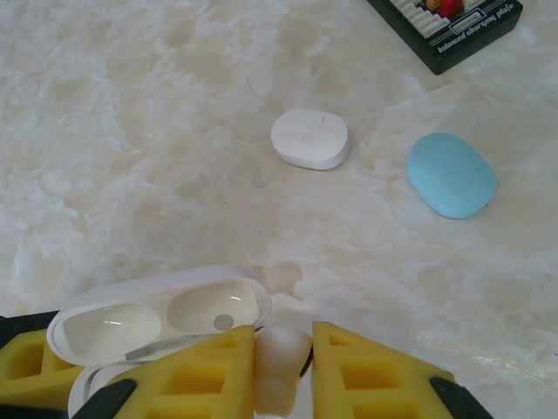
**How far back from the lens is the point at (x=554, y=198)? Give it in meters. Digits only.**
0.218

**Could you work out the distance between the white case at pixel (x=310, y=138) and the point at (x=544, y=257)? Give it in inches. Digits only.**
6.7

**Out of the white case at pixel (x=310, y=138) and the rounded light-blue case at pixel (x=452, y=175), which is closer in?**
rounded light-blue case

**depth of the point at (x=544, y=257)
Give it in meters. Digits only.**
0.211

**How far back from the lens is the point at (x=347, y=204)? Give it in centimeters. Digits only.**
25.7

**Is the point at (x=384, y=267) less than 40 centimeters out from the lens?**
yes

